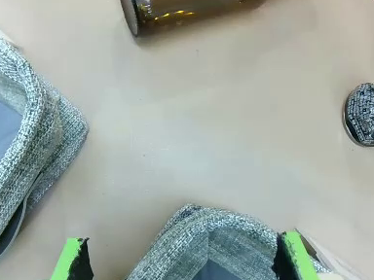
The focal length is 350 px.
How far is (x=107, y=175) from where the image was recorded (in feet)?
0.85

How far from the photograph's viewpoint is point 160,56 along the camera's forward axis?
281mm

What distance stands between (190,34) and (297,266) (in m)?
0.23

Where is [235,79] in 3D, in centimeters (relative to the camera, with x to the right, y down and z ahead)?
(4.0, -5.1, 29.0)

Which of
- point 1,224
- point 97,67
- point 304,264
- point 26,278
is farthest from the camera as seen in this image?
point 97,67

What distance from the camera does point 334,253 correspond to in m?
0.28

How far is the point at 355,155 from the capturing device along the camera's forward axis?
0.30m

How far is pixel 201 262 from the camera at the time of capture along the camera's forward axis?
249 mm

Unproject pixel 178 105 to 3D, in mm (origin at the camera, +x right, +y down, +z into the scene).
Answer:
(-6, -27, 278)

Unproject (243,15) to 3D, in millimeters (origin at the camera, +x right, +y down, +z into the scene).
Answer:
(51, -112, 302)

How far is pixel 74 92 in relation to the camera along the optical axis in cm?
26.4

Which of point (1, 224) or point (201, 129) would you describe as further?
point (201, 129)

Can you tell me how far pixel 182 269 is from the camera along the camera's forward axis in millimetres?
243

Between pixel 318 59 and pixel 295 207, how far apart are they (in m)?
0.14

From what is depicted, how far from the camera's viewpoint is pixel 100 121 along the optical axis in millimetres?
264

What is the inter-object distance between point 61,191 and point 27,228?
0.04 m

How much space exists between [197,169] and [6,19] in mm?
206

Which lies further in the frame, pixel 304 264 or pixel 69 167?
pixel 69 167

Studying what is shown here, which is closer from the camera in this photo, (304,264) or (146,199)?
(304,264)

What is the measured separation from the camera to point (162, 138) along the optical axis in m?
0.27

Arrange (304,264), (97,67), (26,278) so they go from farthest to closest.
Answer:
(97,67), (26,278), (304,264)

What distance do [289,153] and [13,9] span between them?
0.27 meters

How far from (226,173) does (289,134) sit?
0.216 feet
